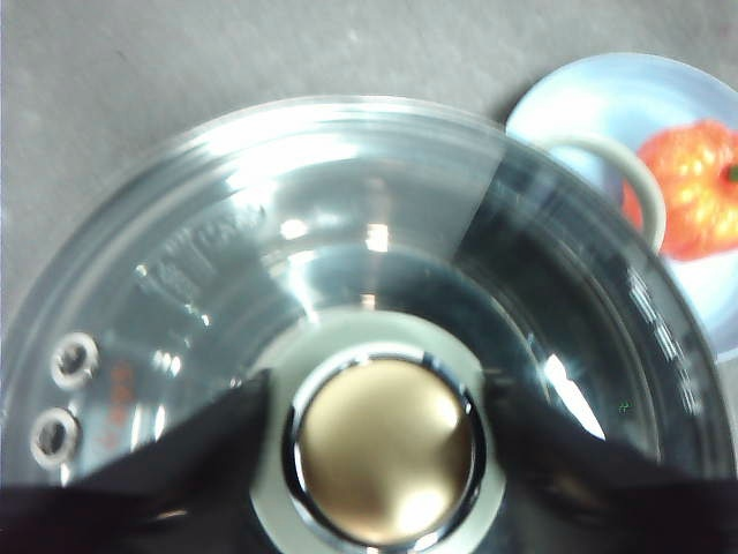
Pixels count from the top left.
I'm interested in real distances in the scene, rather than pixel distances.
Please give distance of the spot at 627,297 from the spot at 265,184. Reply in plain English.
The direct distance between the spot at 627,297 and the spot at 265,184 works out to 14.4 cm.

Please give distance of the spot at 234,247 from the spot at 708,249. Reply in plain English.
The direct distance between the spot at 234,247 and the spot at 708,249 works out to 26.3 cm.

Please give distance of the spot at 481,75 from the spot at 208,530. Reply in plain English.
The direct distance between the spot at 481,75 and the spot at 208,530 works out to 35.3 cm.

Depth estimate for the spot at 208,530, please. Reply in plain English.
The spot at 208,530 sits 9.2 cm from the camera.

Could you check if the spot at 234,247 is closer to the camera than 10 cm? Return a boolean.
false

